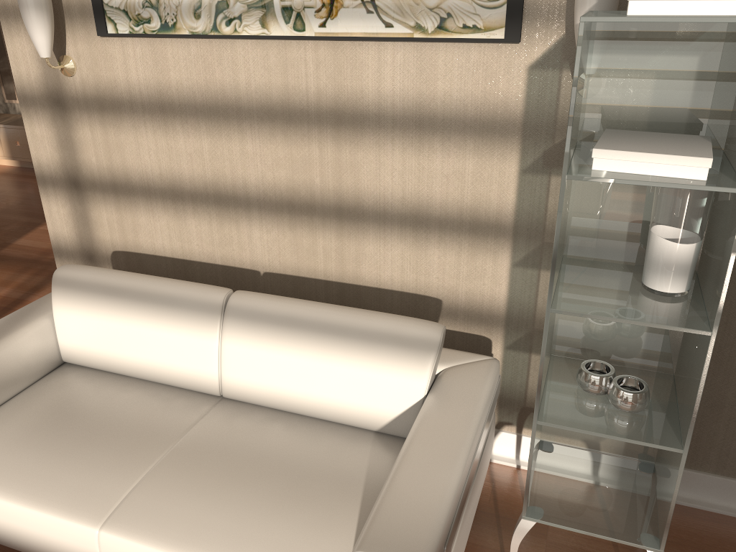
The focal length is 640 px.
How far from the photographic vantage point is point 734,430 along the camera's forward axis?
82.9 inches

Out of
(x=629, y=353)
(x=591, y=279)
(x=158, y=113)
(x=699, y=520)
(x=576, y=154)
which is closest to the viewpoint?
(x=576, y=154)

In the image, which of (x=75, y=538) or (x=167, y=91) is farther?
(x=167, y=91)

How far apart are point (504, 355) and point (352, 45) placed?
1185 mm

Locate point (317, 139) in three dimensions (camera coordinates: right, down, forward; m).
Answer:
(-0.18, -0.47, 2.22)

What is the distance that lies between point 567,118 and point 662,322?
2.48ft

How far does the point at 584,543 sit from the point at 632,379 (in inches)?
28.1

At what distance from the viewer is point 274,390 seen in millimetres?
2062

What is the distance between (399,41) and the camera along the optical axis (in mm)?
1992

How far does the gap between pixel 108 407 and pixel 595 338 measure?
156 centimetres

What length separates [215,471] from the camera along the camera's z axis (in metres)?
1.82

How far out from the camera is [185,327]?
2138mm

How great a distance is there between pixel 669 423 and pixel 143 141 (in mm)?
2058

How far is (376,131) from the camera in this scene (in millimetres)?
2134

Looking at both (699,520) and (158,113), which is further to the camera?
(158,113)

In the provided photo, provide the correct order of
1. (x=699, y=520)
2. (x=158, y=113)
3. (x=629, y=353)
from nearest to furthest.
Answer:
1. (x=629, y=353)
2. (x=699, y=520)
3. (x=158, y=113)

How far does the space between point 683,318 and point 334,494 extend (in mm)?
992

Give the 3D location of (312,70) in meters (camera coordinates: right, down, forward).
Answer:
(-0.19, -0.69, 2.13)

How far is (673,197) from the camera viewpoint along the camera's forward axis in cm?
144

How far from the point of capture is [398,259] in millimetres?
2294

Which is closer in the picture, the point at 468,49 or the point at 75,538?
the point at 75,538

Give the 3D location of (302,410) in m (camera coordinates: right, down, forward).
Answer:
(-0.21, 0.43, 2.05)

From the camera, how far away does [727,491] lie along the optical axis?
218cm
